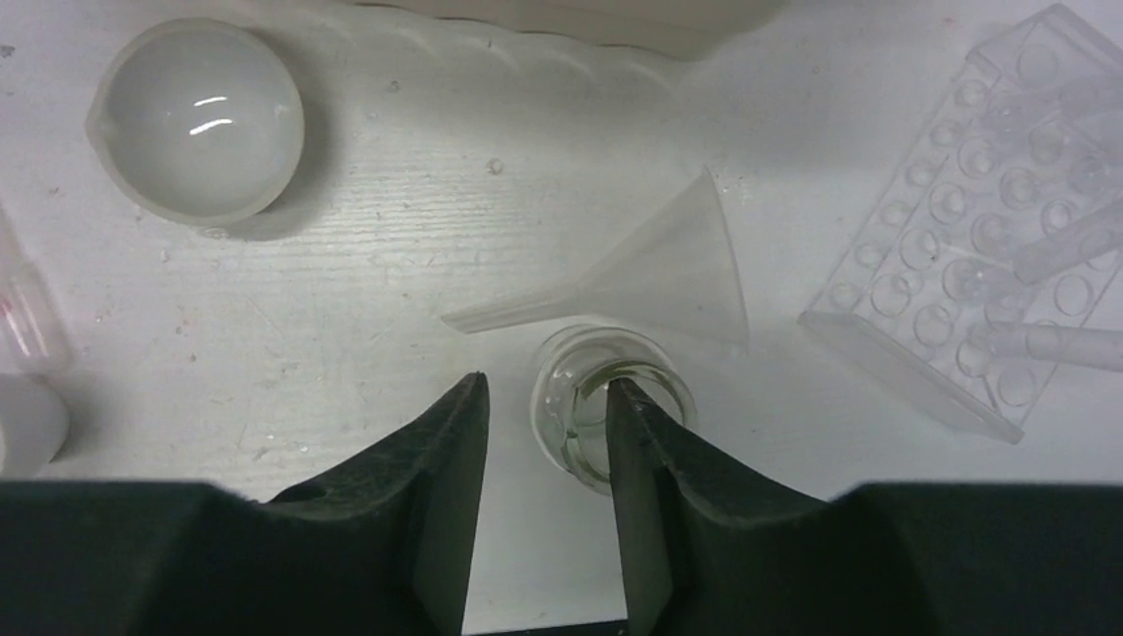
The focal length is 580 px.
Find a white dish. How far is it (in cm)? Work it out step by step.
Position in the image: (196, 113)
Opposite edges: (151, 211), (249, 35)
Apparent size = √((249 − 151)² + (211 − 35)²) = 201 px
Actual size ≈ 6.4 cm
Distance = focal length × actual size ÷ apparent size = 580 × 6.4 ÷ 201 = 18.5 cm
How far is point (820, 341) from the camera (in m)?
0.225
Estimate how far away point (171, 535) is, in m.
0.032
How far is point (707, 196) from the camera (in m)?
0.219
